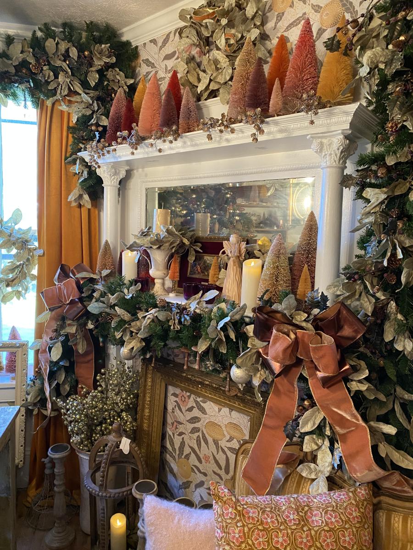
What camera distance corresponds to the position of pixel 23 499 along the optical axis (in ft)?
7.09

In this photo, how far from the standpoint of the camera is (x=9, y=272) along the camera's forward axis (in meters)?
2.15

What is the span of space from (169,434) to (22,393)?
2.73 feet

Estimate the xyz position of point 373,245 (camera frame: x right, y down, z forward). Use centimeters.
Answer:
(47, -8, 108)

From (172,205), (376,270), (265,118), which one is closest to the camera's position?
(376,270)

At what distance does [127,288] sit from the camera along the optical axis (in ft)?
5.53

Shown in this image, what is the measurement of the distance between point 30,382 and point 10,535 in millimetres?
789

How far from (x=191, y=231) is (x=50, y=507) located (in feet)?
5.53

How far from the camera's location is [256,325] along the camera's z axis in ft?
3.70

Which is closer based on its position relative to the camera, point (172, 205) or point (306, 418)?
point (306, 418)

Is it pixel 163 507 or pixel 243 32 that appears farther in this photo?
pixel 243 32

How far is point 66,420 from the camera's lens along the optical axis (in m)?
1.90

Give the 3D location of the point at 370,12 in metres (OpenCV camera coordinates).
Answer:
(0.45, -0.71, 1.04)

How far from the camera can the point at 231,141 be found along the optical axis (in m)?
1.43

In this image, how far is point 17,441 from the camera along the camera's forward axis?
2.10 metres

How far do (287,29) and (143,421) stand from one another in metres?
1.82

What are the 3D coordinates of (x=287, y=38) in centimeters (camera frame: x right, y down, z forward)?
(32, -92, 150)

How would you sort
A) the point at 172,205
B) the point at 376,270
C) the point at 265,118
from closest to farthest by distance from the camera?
the point at 376,270 < the point at 265,118 < the point at 172,205

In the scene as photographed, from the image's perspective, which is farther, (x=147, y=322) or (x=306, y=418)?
(x=147, y=322)

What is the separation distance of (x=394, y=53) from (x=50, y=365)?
6.41ft

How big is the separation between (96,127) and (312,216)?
4.27 feet

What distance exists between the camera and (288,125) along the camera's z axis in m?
1.28

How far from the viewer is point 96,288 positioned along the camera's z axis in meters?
1.82
